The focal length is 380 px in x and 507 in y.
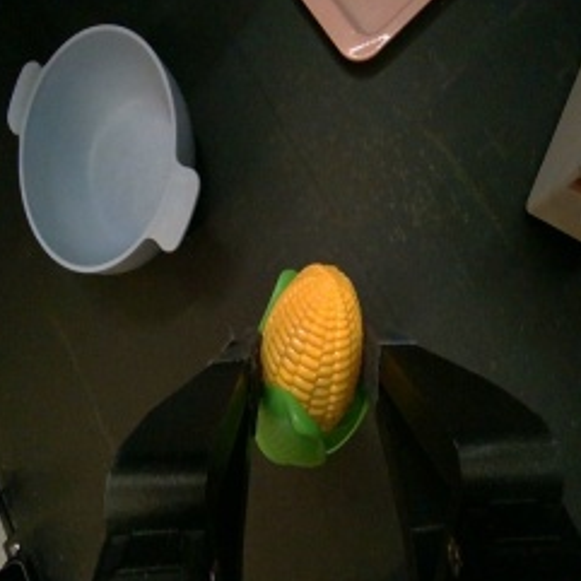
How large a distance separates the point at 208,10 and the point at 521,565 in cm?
35.3

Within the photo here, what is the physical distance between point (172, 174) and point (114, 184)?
0.329 ft

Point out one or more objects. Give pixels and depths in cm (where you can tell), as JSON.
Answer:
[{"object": "small corn cob", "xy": [317, 333], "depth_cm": 11.9}, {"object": "bright-green corn husk", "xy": [292, 435]}]

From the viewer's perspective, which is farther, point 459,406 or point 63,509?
point 63,509

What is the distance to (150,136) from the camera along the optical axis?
12.57 inches

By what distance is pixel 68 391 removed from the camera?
335 millimetres

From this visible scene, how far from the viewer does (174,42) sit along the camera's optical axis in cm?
33.0

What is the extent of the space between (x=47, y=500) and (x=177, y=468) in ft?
1.136

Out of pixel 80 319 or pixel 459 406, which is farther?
pixel 80 319

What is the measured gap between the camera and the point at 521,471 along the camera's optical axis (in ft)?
0.231

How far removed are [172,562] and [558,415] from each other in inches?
9.59

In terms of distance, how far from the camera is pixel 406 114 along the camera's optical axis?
267mm

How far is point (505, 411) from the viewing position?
0.260 feet

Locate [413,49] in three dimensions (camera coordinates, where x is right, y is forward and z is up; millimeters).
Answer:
(88, 269, 129)

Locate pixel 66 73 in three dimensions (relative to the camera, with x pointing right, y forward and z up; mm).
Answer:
(-175, 294, 127)

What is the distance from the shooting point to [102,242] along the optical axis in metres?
0.313

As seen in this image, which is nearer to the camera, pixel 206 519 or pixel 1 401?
pixel 206 519

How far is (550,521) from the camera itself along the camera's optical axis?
69mm
